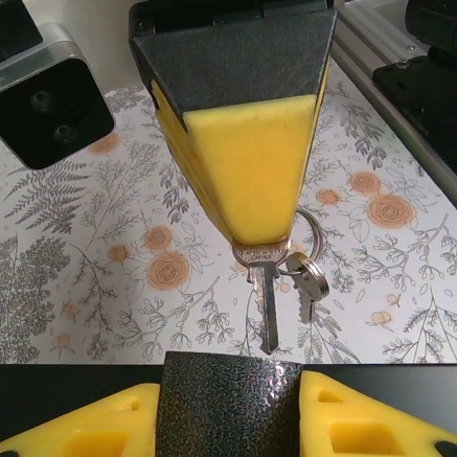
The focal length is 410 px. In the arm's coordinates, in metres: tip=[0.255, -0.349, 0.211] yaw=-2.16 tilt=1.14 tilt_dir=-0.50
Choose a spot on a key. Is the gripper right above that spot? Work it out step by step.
Key: at (312, 284)
Going straight down, the gripper lands at: (224, 400)
Offset right in the picture ≈ 0.024 m
Offset up in the picture ≈ 0.034 m
Picture right, in the arm's axes = (cos(yaw), sin(yaw)) = (cos(-2.16), sin(-2.16)) = (-0.556, -0.831)
Picture up, in the arm's axes = (-sin(yaw), cos(yaw)) = (0.831, -0.556)
Move = offset right · picture right + offset up · picture up = 0.024 · (-0.556, -0.831) + 0.034 · (0.831, -0.556) = (0.015, -0.039) m
New position = tip + move = (0.255, -0.349) + (0.015, -0.039) = (0.270, -0.388) m
Distance to move = √(0.015² + (-0.039)²) = 0.042 m
Lined up (within 0.02 m)? 0.042 ≥ 0.02, so no
